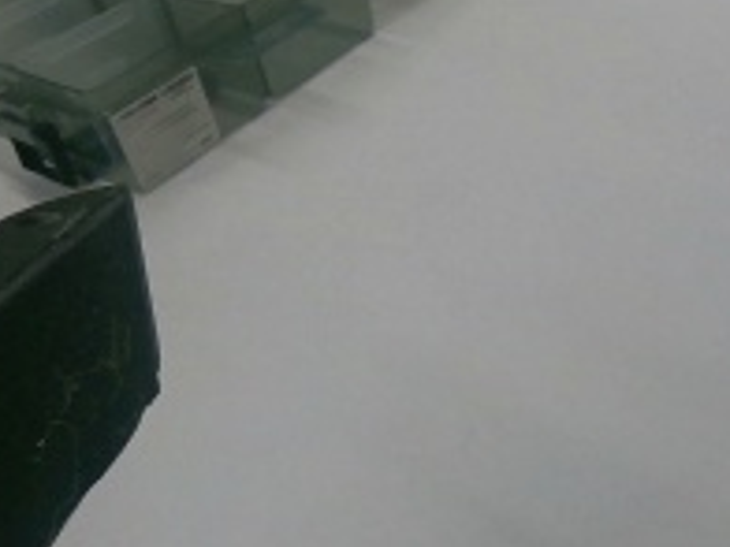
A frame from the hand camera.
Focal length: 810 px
Question: What is the depth value of the small white label at pixel 162,120?
1: 18.7 cm
2: 27.7 cm
Answer: 2

Question: what depth is the surface at 243,422 at
1: 13.6 cm
2: 30.0 cm
3: 9.2 cm
4: 20.2 cm
Answer: 4

Question: i need the depth for the surface at 687,355
1: 18.2 cm
2: 26.5 cm
Answer: 1

Question: Does the camera see the surface at 400,381 at a greater distance than the surface at 623,9?
1: No
2: Yes
Answer: 1

Question: Give the depth of the surface at 202,57 relative to the camera.
1: 6.4 cm
2: 17.1 cm
3: 27.9 cm
4: 10.5 cm
Answer: 3

